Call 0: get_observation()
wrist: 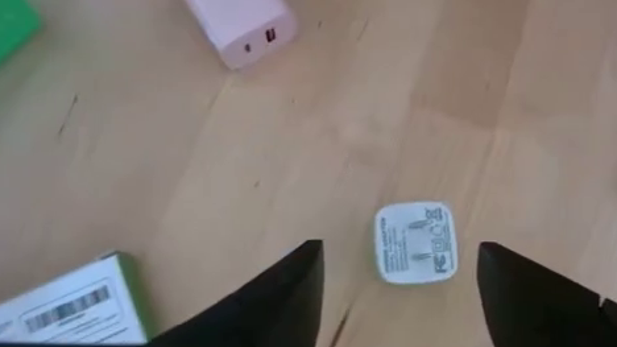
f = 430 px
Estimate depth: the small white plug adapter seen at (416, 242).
about 16.7 centimetres
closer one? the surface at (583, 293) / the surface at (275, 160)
the surface at (583, 293)
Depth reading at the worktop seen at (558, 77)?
about 22.2 centimetres
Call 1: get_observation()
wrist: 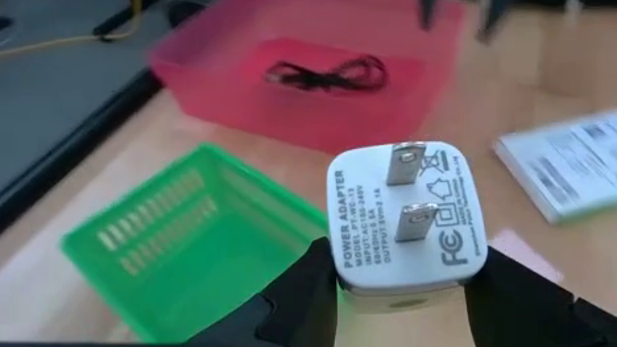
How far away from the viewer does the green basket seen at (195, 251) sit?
about 31.5 centimetres
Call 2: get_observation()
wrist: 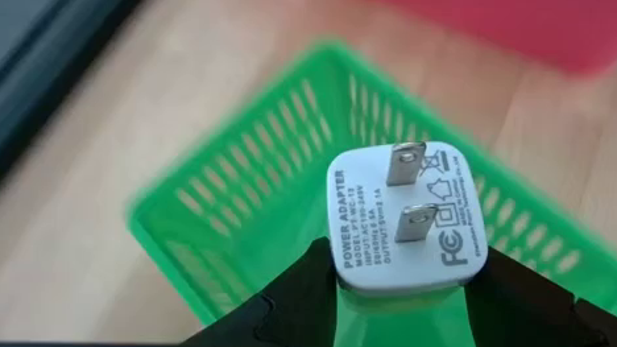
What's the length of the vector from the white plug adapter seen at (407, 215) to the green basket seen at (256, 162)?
about 12.4 centimetres
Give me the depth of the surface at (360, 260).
about 8.5 centimetres
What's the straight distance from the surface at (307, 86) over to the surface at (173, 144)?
about 9.4 centimetres
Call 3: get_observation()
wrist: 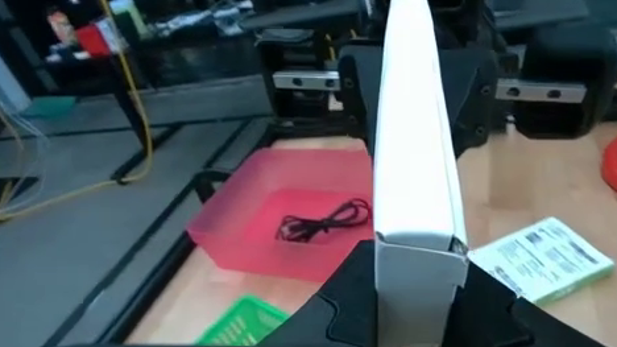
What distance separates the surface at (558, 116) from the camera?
about 22.8 centimetres
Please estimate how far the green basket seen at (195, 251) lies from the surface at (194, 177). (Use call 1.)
about 5.3 centimetres
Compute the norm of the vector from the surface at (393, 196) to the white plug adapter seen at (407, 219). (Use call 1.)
about 1.1 centimetres
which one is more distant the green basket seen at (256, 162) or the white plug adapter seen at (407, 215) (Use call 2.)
the green basket
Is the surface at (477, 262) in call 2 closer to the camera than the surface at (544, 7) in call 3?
yes
